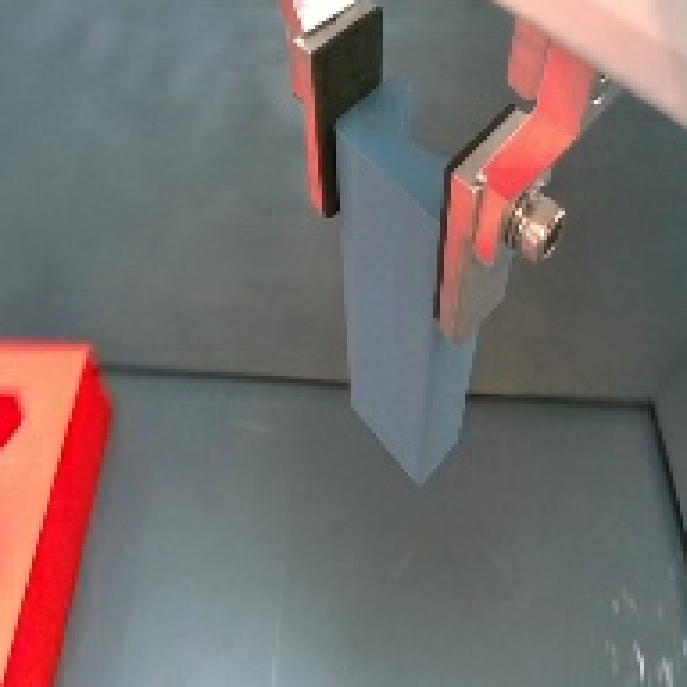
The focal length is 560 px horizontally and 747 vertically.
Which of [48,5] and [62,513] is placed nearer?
[62,513]

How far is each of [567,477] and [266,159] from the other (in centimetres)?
25.4

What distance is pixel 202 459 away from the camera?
36.9 cm

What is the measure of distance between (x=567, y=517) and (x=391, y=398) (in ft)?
0.71

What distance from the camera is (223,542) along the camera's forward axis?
0.34 metres

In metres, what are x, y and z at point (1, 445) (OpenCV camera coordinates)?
(-0.198, 0.045, 0.334)

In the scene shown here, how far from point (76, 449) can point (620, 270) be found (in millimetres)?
355

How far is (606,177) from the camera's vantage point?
1.175 ft

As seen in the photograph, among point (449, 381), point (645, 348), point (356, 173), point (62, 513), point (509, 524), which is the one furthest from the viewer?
point (645, 348)

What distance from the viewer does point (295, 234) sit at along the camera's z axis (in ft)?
1.23

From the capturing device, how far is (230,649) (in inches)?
12.33

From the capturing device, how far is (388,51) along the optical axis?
356 millimetres

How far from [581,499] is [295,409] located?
0.642 ft

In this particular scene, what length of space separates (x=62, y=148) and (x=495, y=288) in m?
0.34

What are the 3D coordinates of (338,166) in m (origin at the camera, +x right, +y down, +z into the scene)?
(-0.001, -0.035, 0.148)

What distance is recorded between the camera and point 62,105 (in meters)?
0.37

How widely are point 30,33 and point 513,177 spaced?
369 mm

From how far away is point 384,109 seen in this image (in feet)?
0.47

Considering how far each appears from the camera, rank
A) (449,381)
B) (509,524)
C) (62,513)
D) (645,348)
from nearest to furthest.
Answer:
(449,381) → (62,513) → (509,524) → (645,348)

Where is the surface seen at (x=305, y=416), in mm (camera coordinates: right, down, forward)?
(-25, 38, 384)

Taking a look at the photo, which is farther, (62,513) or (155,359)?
(155,359)

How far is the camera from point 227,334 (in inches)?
15.24

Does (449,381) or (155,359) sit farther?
(155,359)
